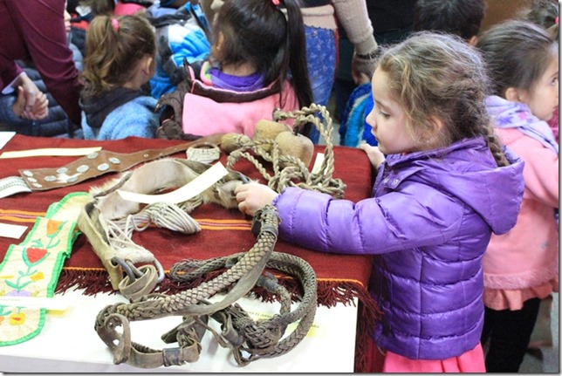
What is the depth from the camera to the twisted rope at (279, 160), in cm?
120.4
